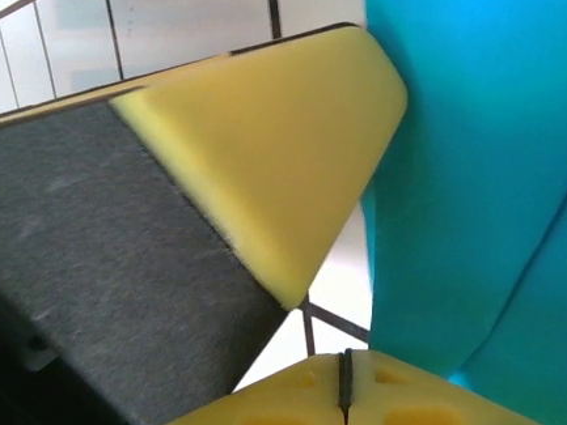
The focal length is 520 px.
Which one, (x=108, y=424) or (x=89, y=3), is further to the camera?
(x=89, y=3)

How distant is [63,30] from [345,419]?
0.23 metres

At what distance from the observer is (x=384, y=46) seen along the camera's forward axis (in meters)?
0.09

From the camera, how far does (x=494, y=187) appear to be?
0.261 feet

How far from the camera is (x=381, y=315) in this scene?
10.8 centimetres

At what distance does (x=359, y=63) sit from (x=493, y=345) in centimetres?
5.4

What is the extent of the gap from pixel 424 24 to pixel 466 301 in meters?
0.05

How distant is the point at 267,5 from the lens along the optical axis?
0.374 feet

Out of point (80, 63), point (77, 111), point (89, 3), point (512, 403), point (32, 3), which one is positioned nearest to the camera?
point (77, 111)

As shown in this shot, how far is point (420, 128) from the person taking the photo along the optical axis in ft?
0.29

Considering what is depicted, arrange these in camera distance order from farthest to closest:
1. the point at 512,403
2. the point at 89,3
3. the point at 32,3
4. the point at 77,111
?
the point at 32,3
the point at 89,3
the point at 512,403
the point at 77,111

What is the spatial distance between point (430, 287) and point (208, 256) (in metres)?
0.05

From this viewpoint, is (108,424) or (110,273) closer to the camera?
(110,273)

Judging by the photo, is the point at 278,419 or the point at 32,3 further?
the point at 32,3

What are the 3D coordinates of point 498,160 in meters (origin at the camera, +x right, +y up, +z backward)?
(0.033, 0.008, -0.078)

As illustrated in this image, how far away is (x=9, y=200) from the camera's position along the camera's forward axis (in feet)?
0.22

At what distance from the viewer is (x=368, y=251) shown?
0.354 ft

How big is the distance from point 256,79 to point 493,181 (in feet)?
0.13

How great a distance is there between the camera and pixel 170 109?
0.06m

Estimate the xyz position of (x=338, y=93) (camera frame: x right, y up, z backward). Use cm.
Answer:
(0.8, 1.7, -7.4)

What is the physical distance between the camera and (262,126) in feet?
0.22

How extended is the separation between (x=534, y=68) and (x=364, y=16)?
0.115 feet

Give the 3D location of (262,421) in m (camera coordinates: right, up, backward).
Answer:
(-0.003, -0.029, -0.072)
